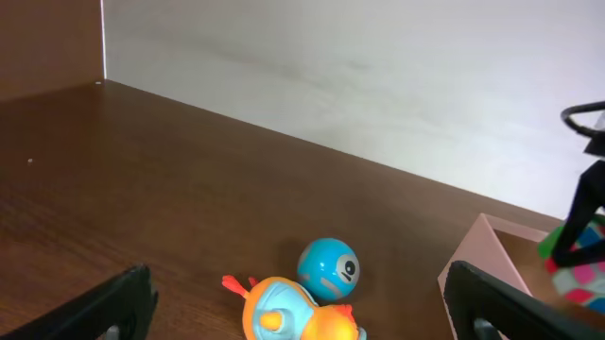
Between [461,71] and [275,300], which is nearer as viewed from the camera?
[275,300]

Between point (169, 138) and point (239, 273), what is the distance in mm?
301

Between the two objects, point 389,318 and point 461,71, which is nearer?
point 389,318

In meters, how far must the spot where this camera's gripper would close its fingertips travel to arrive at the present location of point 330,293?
0.191

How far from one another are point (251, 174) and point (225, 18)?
0.320 m

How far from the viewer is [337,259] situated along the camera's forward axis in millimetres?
275

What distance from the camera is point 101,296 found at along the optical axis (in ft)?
0.236

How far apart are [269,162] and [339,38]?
0.257 m

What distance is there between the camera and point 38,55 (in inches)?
21.48

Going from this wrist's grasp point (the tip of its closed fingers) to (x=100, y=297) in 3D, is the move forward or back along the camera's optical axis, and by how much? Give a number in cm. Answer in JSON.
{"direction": "back", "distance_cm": 2.4}

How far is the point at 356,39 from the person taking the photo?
542 mm

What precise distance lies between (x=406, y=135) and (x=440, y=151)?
2.91 inches

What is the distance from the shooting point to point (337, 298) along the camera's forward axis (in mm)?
276

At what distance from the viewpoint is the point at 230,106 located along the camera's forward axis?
64.1cm

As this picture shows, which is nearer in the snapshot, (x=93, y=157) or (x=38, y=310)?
(x=38, y=310)

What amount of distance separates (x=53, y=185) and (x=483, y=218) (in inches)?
18.70

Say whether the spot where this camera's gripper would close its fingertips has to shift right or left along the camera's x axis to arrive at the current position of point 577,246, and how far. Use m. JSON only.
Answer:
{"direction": "right", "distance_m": 0.221}

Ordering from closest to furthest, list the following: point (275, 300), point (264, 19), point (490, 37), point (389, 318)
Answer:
point (275, 300)
point (389, 318)
point (490, 37)
point (264, 19)

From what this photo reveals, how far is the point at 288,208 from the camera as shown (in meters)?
0.418

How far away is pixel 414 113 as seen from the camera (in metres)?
0.570

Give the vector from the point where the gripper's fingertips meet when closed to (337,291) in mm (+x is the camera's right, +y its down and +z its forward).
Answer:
(31, 72, 173)

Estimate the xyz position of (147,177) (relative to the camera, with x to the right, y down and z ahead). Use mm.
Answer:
(-207, 8, 406)

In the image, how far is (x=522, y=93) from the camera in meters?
0.520

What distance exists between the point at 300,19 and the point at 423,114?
0.935 feet

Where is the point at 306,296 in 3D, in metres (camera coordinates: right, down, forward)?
(0.002, 0.099, 0.243)

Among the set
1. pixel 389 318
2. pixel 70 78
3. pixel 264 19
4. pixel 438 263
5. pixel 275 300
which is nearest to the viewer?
pixel 275 300

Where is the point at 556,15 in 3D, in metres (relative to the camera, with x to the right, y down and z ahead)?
(0.389, -0.240, 0.469)
